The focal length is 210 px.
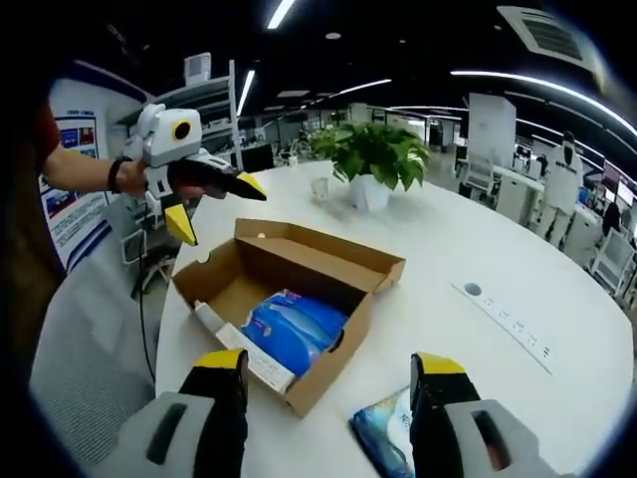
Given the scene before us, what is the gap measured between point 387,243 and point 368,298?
11.77 inches

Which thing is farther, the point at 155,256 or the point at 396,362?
the point at 155,256

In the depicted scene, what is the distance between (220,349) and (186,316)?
0.397ft

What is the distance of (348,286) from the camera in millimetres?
262

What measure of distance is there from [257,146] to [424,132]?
5263 mm

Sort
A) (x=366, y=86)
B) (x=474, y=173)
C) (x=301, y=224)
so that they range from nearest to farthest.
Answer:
1. (x=301, y=224)
2. (x=474, y=173)
3. (x=366, y=86)

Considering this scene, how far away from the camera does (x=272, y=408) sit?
20.2 cm

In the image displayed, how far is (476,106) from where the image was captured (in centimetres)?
328.1

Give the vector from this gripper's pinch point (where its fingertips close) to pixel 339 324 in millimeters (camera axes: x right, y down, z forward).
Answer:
(2, 29, 128)

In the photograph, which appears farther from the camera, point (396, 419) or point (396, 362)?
point (396, 362)

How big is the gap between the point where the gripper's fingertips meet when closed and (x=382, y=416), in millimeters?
99

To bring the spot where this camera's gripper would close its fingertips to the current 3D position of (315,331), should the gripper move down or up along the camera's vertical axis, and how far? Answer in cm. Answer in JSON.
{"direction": "down", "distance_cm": 3.3}

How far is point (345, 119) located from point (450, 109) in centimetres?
331.4

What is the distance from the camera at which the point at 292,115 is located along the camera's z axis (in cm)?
552.0

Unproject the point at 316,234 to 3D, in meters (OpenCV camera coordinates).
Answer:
(-0.030, -0.050, 0.466)

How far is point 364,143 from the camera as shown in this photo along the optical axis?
54.0 cm

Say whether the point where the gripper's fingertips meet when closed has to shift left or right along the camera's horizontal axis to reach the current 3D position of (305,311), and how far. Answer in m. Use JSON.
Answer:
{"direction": "left", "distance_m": 0.043}

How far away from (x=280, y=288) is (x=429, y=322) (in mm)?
261

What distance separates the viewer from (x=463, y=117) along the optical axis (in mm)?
3986

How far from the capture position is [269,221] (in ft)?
1.51

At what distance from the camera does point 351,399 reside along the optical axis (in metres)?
0.21

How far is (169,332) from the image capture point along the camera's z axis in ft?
0.96

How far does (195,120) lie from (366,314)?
12.82 inches

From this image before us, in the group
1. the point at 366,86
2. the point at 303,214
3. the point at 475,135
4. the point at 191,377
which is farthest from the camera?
the point at 366,86

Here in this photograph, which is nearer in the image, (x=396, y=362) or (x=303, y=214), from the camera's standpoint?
(x=396, y=362)

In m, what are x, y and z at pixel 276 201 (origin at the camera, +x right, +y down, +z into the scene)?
(-0.219, -0.227, 0.826)

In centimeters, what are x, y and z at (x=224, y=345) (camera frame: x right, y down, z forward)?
(-12.5, 10.5, 21.2)
